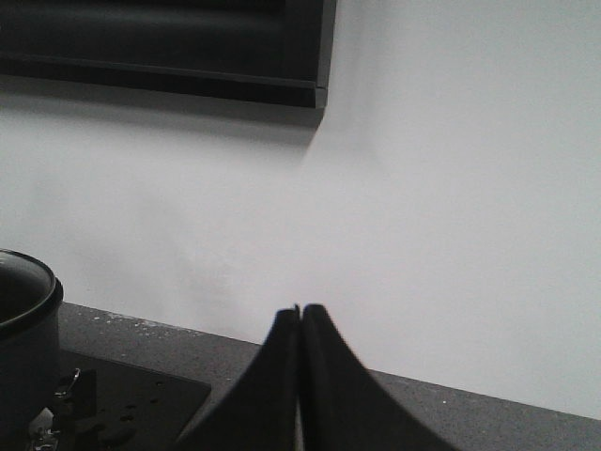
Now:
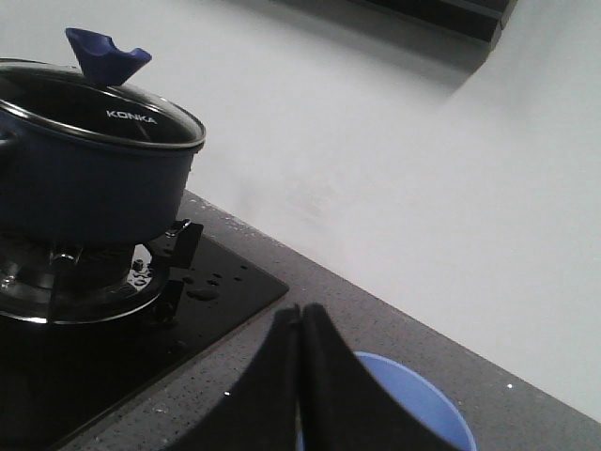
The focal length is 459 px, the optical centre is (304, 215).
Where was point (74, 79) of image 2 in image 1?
out of view
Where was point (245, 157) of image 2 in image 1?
[135, 259]
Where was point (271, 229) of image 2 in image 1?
[185, 320]
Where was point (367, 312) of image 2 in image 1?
hidden
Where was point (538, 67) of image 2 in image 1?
[371, 109]
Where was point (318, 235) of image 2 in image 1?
[232, 312]
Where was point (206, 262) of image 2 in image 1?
[117, 393]
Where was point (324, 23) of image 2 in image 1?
[167, 115]
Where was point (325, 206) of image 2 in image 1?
[228, 283]
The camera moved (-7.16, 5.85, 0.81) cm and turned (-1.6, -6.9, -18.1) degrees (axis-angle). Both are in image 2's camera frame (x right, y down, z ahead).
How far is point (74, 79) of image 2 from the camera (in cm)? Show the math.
Match in image 1: out of view, so can't triangulate
Depth by eye ~ 34.4 cm
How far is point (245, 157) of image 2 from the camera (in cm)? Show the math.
Match in image 1: (135, 259)
Lens distortion: small
Without the rotation = (135, 259) rotated by (1.6, 6.9, 18.1) degrees = (192, 201)
Disparity in x = 192 - 245 = -53 px
Pixels from centre = 192 - 304 = -112 px
Depth = (focal length * move right - pixels from centre * move ahead) / disparity = (459 * (-7.16) - (-112) * 0.81) / (-53) = (-3286.44 - (-90.72)) / (-53) = -3195.72 / (-53) = 60.3 cm
